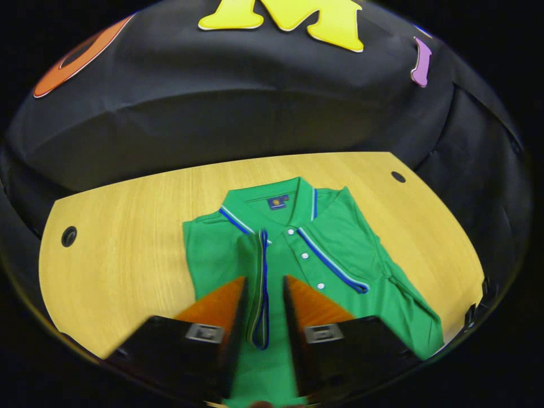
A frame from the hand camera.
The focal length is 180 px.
In this image, the depth of the point at 146,109 is roughly 21.4 centimeters.
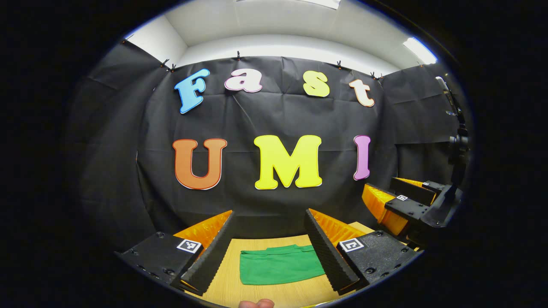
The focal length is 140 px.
In this image, the depth of the point at 354,101 is roughly 70.9 centimeters.
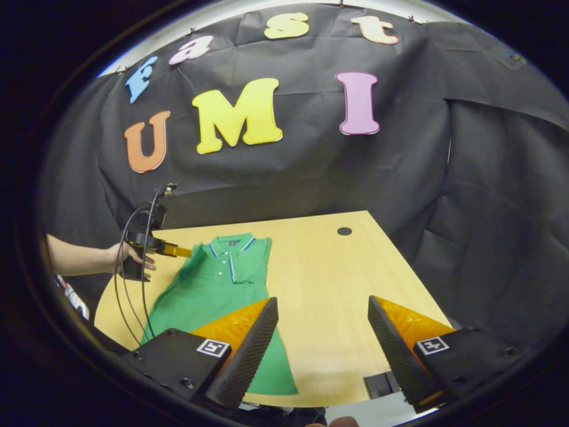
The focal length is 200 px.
In this image, the depth of the point at 454,211 is roughly 59.7 centimeters.
